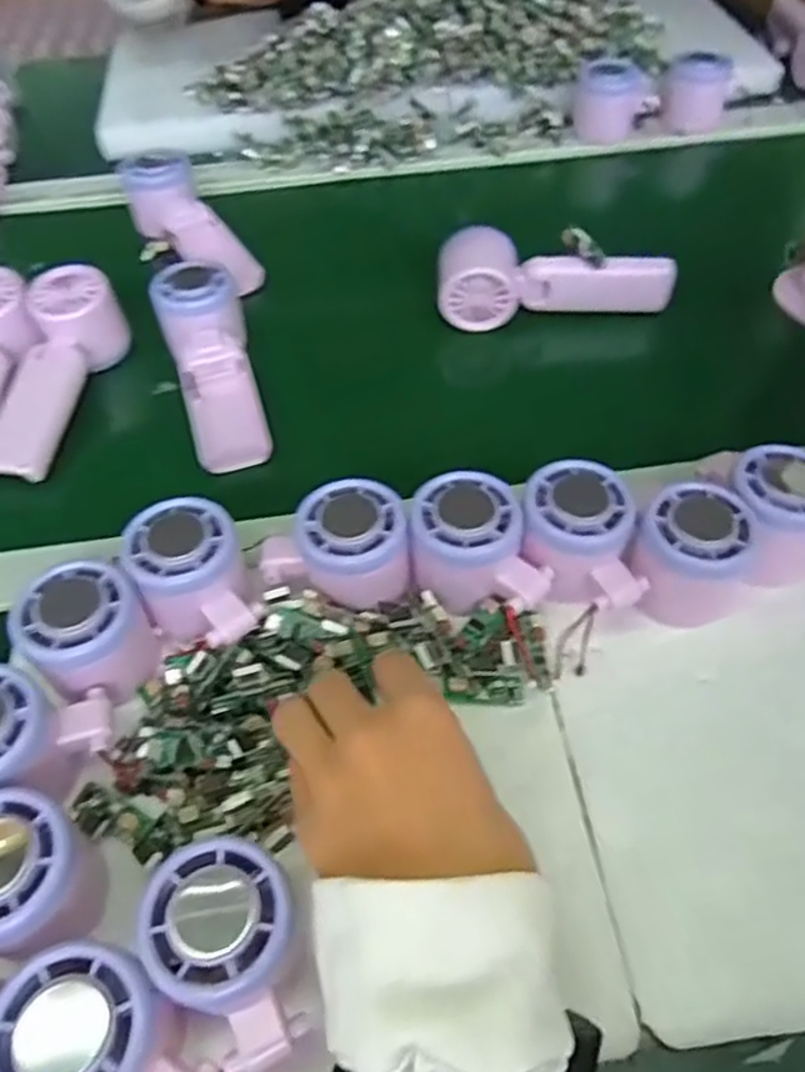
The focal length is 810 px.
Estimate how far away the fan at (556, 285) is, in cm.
59.0
